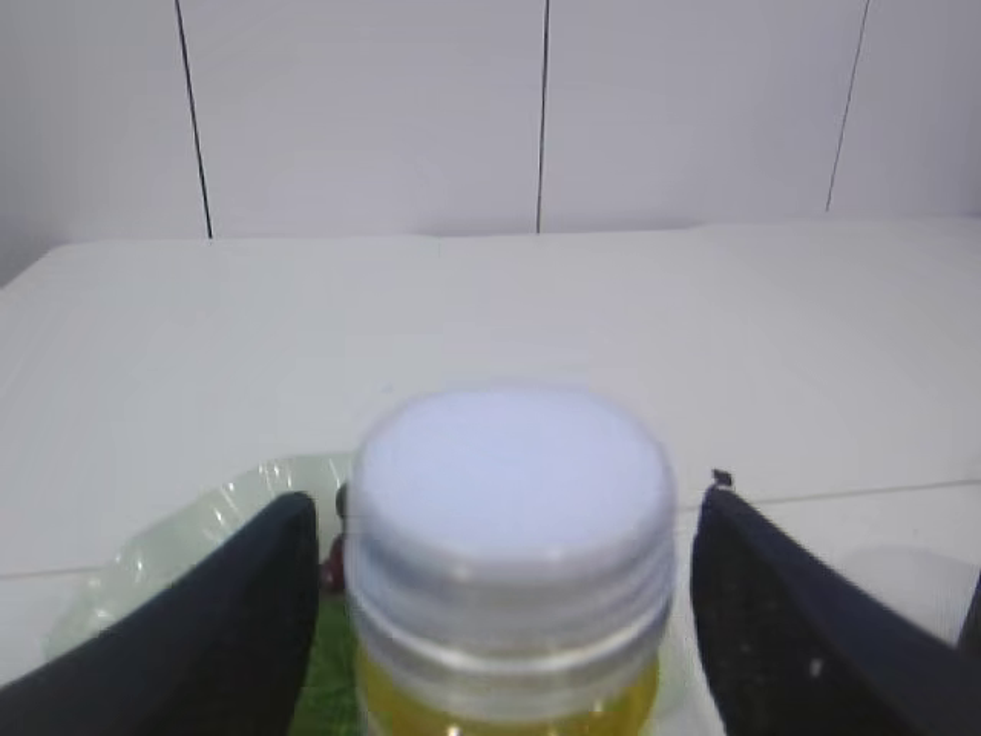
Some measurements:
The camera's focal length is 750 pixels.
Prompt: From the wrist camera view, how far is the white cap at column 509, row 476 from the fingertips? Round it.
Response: Looks like 0.04 meters.

